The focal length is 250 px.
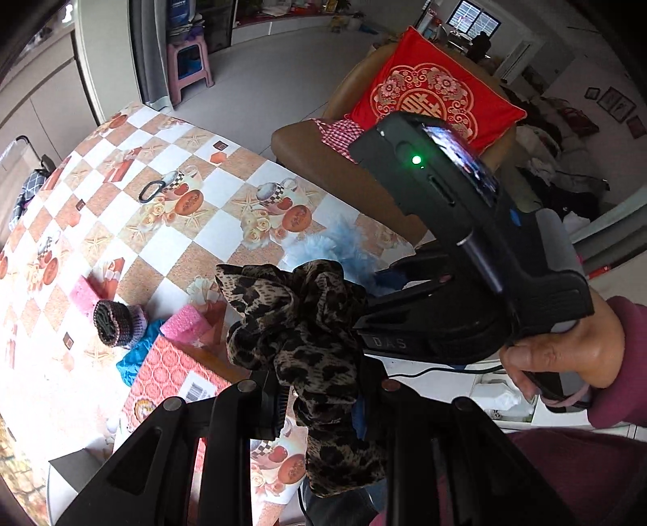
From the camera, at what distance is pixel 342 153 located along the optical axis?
0.605 meters

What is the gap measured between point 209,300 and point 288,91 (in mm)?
1679

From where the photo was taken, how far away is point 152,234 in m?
0.317

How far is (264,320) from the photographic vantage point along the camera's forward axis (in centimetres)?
8.5

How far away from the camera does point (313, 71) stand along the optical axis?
153.8cm

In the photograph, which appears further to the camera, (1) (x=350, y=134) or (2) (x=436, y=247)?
(1) (x=350, y=134)

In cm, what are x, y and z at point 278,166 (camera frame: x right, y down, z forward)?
(-7.0, -19.4, 40.7)

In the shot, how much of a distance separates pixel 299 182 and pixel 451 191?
0.365 metres

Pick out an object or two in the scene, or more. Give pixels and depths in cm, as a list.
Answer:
- leopard-print scrunchie (299, 323): 8.8 cm

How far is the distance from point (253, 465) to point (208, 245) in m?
0.312

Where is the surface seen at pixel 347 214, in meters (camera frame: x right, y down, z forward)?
(0.051, -0.103, 0.405)

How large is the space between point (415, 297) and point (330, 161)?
1.833ft

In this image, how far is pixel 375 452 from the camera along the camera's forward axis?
90 millimetres

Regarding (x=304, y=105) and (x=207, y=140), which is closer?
(x=207, y=140)

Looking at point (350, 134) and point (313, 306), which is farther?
point (350, 134)

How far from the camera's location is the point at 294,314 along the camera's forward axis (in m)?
0.087

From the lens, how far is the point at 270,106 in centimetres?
126.5

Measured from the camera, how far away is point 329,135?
0.620 meters
